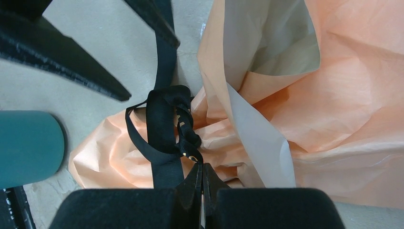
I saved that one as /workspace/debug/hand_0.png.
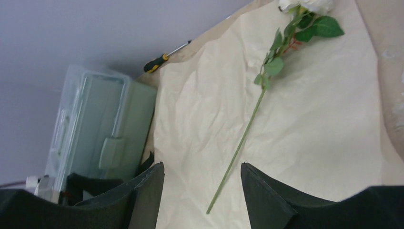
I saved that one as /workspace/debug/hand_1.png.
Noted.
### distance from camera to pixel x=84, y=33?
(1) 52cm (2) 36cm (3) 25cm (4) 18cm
1

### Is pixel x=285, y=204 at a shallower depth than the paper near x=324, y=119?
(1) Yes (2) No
1

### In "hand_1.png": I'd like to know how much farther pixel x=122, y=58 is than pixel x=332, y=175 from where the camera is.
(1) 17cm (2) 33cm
2

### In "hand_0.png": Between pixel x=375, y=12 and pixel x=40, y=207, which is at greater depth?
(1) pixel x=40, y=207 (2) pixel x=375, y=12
2

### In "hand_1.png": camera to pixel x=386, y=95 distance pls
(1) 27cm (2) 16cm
1

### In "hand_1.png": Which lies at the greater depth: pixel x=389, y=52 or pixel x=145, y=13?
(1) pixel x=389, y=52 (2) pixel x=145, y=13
2

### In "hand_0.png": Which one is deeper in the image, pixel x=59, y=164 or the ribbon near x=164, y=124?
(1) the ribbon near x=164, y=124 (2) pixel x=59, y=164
2

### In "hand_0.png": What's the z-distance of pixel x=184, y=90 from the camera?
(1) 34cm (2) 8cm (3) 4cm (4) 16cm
4

